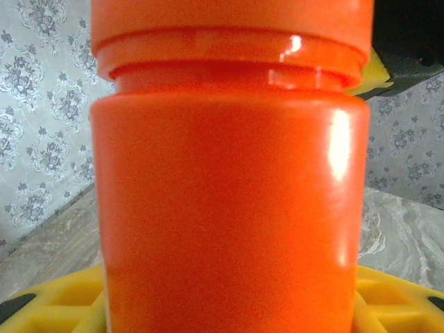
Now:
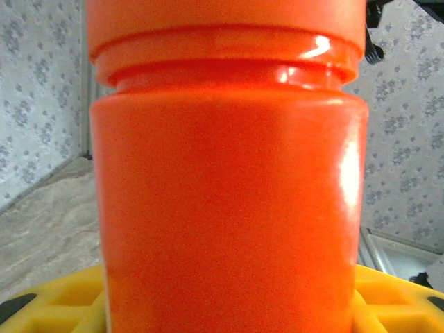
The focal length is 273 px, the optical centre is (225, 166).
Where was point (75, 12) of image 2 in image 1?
out of view
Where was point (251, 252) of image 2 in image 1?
moved
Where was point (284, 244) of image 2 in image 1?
moved
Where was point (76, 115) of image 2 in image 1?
hidden
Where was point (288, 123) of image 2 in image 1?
moved
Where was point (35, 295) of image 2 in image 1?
on the gripper
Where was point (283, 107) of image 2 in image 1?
moved
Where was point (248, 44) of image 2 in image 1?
moved
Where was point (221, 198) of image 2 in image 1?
moved
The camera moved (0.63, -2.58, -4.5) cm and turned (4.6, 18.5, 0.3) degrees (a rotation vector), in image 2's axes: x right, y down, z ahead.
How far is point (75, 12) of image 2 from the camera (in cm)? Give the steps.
In image 1: out of view, so can't triangulate
Depth ~ 54.6 cm
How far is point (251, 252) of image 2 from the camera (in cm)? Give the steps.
In image 1: it moved, so can't triangulate
Depth ~ 4.7 cm
